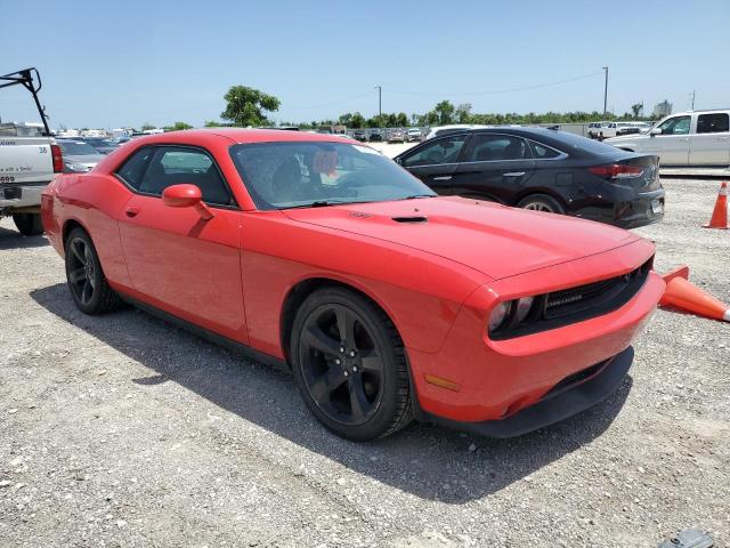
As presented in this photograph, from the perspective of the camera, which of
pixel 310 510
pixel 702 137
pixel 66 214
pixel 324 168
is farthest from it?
pixel 702 137

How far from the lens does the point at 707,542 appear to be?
2.12 metres

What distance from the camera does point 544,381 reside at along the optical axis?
2.40 m

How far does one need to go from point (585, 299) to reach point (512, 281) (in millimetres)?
583

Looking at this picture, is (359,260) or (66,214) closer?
(359,260)

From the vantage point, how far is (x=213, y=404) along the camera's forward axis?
328 centimetres

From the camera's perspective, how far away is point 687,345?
3982 mm

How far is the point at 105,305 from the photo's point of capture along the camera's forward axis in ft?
15.4

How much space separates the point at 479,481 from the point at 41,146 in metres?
7.68

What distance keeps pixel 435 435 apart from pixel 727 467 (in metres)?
1.29

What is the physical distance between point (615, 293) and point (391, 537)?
1.56m

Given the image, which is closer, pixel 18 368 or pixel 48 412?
pixel 48 412

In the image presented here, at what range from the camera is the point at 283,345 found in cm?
307

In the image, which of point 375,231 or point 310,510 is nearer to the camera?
point 310,510

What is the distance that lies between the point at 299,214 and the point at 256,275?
0.40m

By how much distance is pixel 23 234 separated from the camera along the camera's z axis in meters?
9.02

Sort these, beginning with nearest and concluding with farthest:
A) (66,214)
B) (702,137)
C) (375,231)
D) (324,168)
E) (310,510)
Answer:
1. (310,510)
2. (375,231)
3. (324,168)
4. (66,214)
5. (702,137)

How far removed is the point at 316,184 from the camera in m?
3.55

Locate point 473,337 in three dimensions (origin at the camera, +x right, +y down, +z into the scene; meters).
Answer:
(0.42, 0.24, 2.25)

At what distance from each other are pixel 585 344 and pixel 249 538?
1.55 meters

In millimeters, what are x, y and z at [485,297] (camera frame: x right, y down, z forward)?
(452, 88, 2219)

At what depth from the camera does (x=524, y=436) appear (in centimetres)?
289

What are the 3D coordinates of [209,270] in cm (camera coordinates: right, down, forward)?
(-89, -2, 336)
